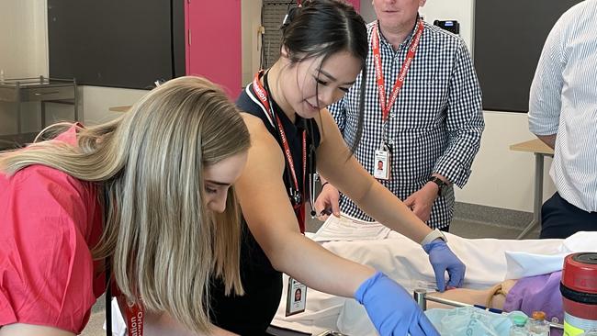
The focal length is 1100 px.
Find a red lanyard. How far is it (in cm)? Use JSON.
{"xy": [286, 145], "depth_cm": 258.7}
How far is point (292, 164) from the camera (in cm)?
261.7
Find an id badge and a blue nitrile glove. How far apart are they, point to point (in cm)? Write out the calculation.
Id badge: at (296, 297), depth ≈ 273.8 cm
Blue nitrile glove: at (444, 264), depth ≈ 278.9 cm
Offset in the image plane ≈ 38.3 cm
Depth offset = 278.9 - 273.8 = 5.1 cm
Total distance = √(offset in the image plane² + depth offset²) = √(38.3² + 5.1²) = 38.6 cm
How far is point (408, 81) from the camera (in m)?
3.399
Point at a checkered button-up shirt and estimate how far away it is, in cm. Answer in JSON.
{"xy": [419, 117], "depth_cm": 338.7}
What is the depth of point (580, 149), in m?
3.064
